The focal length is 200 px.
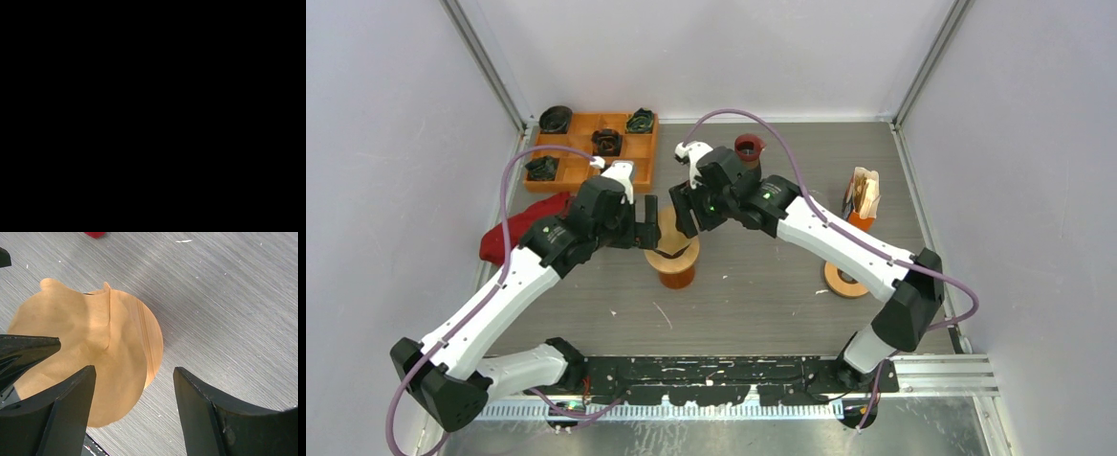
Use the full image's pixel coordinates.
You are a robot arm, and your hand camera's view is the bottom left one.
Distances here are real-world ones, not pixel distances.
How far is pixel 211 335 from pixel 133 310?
0.173 meters

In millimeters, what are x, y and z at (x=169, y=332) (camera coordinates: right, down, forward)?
(33, -20, 340)

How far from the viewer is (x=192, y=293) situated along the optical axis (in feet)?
1.079

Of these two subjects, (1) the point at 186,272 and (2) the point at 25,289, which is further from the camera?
(2) the point at 25,289

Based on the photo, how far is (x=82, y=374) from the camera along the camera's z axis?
0.400 ft

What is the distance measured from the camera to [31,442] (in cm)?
5.9

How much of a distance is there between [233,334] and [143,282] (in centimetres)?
17.0

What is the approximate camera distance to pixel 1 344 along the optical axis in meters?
0.104

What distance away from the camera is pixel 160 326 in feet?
1.118

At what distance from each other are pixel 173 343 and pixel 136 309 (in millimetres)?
151

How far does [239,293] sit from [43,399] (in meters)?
0.316

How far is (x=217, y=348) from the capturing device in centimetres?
33.1

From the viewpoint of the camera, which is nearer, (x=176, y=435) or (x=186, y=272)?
(x=186, y=272)

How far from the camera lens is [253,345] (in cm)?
32.2

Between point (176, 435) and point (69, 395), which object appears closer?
point (69, 395)

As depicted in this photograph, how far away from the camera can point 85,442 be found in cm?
38.1

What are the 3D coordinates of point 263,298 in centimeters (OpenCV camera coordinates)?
(17.2, -6.9, 31.4)
